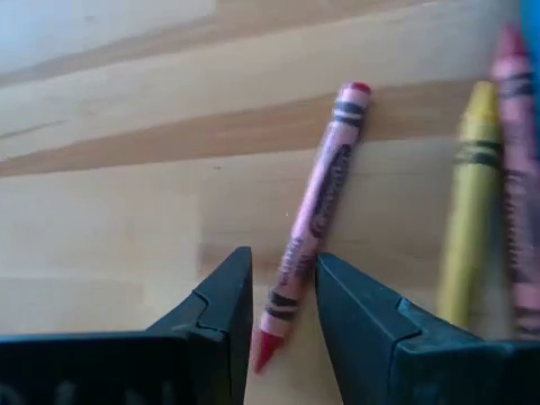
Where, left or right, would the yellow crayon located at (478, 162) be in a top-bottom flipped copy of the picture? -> Right.
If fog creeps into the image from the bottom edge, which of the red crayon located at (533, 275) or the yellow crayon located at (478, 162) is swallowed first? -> The red crayon.
